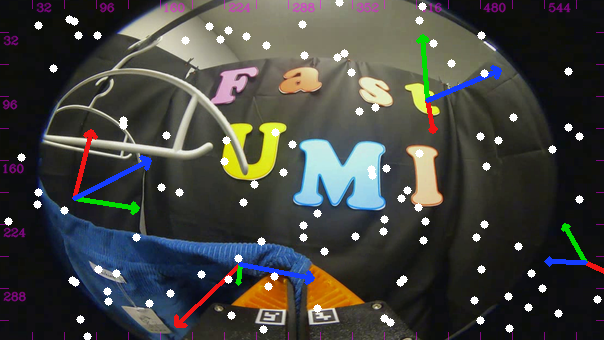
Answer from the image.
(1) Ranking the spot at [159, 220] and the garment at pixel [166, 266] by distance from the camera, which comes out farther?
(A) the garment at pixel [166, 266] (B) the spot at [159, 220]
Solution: B
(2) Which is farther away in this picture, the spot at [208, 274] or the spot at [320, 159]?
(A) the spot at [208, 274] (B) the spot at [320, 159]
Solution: B
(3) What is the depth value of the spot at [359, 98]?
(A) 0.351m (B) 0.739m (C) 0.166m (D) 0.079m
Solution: B
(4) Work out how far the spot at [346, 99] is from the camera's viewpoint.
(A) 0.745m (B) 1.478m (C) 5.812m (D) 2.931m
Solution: A
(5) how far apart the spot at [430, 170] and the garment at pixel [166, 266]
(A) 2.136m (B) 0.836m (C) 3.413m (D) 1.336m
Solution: B
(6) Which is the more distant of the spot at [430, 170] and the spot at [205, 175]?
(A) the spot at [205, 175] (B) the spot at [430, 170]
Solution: A
